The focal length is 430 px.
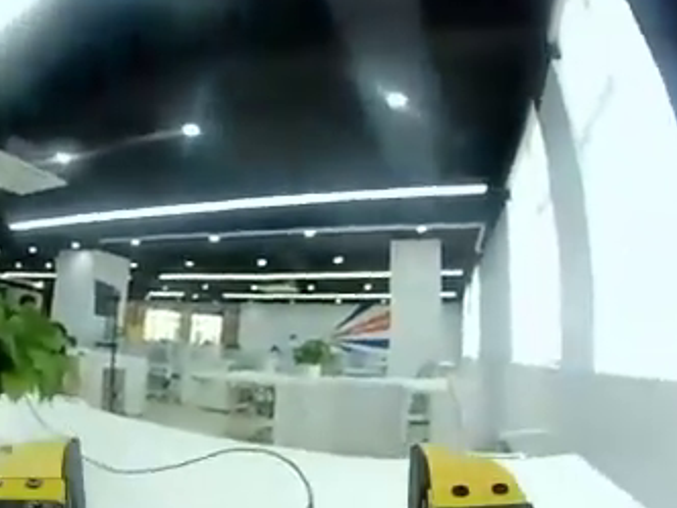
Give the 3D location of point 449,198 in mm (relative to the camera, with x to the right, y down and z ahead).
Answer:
(1289, -619, 4828)

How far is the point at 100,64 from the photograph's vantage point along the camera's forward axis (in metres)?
2.449

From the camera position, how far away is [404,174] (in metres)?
4.049

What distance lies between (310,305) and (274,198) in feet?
5.267

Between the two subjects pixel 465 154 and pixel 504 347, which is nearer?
pixel 465 154

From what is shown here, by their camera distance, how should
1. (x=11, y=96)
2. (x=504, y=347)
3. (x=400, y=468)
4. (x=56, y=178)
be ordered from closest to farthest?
(x=400, y=468)
(x=11, y=96)
(x=56, y=178)
(x=504, y=347)

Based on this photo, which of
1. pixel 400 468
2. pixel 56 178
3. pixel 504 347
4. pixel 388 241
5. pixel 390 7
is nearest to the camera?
pixel 400 468

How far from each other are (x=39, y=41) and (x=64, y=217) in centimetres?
296.2

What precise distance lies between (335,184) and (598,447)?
131.53 inches

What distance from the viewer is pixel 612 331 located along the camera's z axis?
5.310ft

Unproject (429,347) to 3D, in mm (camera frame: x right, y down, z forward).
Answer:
(1148, 1155, 5211)

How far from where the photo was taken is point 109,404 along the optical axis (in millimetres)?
3913

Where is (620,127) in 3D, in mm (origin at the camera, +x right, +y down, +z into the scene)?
(1206, -505, 1470)

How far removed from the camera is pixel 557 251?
98.54 inches

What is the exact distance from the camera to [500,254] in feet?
15.194

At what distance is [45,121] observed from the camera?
2914 millimetres

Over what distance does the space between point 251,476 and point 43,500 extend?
0.851m

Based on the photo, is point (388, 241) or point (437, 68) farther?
point (388, 241)

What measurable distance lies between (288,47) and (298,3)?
0.383 metres

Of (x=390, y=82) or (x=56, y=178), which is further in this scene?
(x=56, y=178)

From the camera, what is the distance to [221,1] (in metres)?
2.109

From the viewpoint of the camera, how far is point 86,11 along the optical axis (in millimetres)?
1990

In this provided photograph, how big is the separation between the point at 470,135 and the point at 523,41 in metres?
1.111
